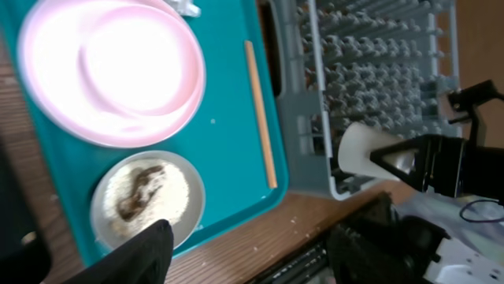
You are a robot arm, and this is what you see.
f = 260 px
From the camera's view, the hand is located, with respect to the white-pink plate at (113,63), on the right.
The way the white-pink plate at (113,63) must go, vertically in the frame, to land at the bowl at (109,237) is down.
To come in line with the gripper, the bowl at (109,237) has to travel across the image to the right.
